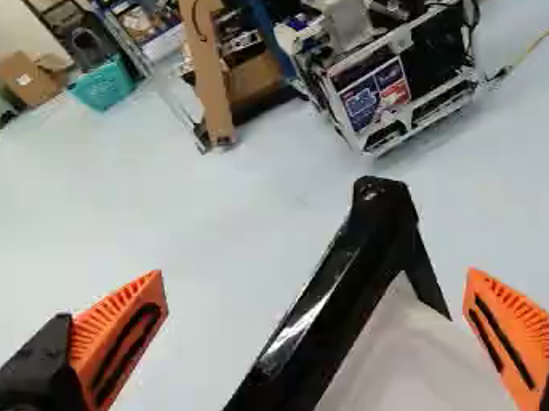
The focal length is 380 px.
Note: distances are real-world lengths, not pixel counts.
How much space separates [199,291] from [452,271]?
903 millimetres

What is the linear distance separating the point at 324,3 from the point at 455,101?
60.7 centimetres

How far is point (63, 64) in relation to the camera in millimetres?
6007

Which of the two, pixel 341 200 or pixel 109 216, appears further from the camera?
pixel 109 216

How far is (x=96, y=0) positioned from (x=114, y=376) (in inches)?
167.01

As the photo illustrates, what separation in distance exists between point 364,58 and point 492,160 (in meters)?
0.551

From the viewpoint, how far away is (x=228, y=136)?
213.9 centimetres

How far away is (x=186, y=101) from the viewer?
3.017 m

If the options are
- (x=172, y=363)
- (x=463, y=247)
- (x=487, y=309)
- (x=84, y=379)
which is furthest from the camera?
(x=172, y=363)

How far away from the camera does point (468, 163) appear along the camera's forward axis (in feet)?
4.121

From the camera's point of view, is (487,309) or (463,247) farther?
(463,247)

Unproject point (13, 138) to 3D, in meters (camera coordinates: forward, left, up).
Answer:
(5.126, 3.271, 0.858)

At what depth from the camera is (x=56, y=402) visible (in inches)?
4.61

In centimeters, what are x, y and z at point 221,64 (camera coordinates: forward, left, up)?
(210.4, 28.1, 77.2)

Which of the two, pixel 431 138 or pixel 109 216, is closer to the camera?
pixel 431 138

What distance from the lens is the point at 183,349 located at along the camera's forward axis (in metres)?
1.317

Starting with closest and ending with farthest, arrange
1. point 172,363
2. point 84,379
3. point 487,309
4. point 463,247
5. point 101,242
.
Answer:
point 84,379 → point 487,309 → point 463,247 → point 172,363 → point 101,242

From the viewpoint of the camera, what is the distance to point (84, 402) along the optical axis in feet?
0.416

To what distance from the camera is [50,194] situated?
2.979 meters

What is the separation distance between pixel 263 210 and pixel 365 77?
26.92 inches

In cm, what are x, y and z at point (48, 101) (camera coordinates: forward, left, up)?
(577.9, 321.8, 150.5)

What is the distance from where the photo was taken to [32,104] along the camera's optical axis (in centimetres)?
577.0

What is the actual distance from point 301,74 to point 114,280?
1.228 m
